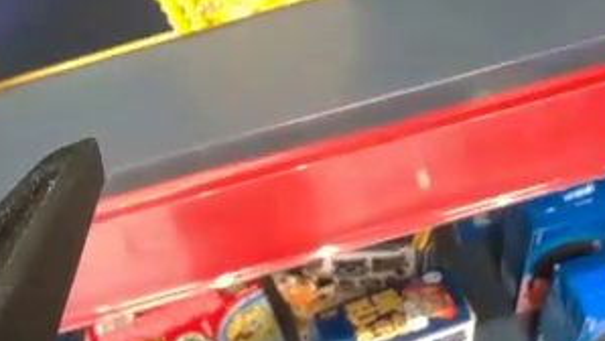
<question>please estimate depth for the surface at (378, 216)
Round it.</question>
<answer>23 cm</answer>
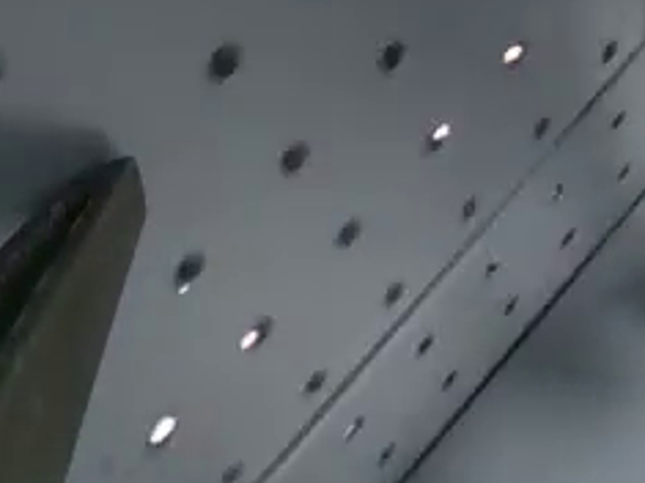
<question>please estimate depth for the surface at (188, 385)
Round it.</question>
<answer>16 cm</answer>
